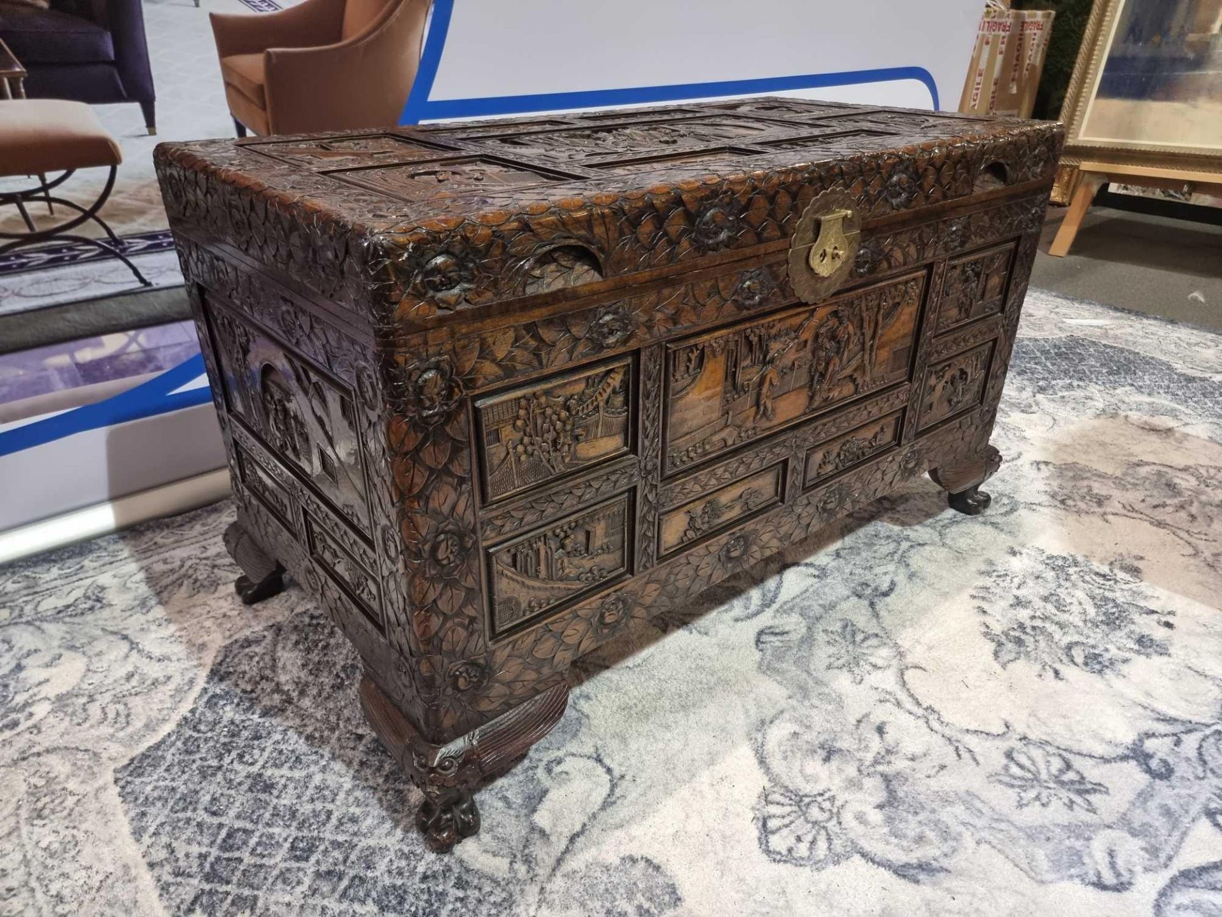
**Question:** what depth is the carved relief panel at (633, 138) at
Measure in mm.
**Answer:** 1335 mm or so.

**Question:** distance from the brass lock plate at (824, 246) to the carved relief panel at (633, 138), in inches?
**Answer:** Looks like 10.8 in.

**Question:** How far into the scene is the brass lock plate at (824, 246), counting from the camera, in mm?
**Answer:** Close to 1229 mm.

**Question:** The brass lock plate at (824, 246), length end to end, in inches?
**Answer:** My estimate is 5.0 in.

